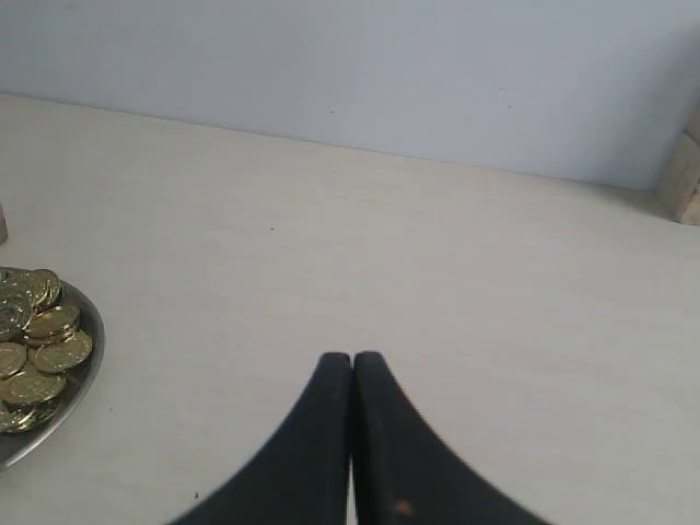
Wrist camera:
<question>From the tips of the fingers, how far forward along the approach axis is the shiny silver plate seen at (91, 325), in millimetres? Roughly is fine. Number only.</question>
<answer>217</answer>
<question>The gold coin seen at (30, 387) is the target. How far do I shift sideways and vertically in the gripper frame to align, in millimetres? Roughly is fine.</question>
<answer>183 to the left; 116 down</answer>
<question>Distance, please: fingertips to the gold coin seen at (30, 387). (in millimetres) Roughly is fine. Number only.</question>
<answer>273</answer>
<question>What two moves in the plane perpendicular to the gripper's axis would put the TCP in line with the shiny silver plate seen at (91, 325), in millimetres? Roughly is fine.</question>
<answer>169 to the left; 104 down</answer>
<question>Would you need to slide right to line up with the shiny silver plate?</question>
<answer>No.</answer>
